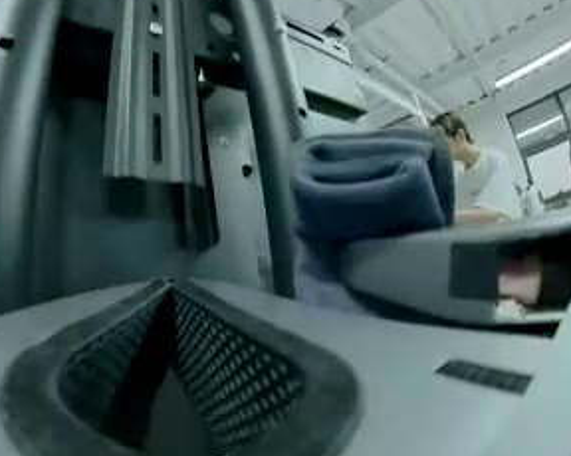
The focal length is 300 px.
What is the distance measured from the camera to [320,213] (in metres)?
0.136

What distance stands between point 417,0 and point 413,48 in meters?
0.649

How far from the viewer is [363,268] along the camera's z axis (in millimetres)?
132

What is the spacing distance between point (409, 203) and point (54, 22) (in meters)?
0.208

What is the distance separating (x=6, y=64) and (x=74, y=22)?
0.106m

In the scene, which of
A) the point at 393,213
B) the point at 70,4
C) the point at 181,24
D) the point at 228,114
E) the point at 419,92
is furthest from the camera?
the point at 419,92

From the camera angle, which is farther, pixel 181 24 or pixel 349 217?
pixel 181 24

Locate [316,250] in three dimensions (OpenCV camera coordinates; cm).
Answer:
(1.4, 1.0, 14.6)

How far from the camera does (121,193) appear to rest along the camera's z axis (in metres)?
0.210

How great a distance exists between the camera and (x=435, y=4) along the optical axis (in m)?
2.118

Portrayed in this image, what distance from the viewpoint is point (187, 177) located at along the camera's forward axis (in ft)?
0.656

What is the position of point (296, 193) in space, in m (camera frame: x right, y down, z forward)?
(0.005, -0.015, 0.140)

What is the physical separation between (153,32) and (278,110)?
0.126 metres

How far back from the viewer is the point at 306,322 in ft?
0.301

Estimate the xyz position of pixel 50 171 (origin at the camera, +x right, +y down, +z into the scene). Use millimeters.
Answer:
(-168, -32, 171)

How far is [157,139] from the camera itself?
0.626ft

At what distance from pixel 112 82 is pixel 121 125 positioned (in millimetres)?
37

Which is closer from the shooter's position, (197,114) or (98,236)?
(98,236)

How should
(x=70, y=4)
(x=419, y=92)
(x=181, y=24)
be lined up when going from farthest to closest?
(x=419, y=92) > (x=181, y=24) > (x=70, y=4)

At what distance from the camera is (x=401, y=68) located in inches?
115.84

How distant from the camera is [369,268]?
5.10 inches

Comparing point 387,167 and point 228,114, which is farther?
point 228,114

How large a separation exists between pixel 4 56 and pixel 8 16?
2.8 cm
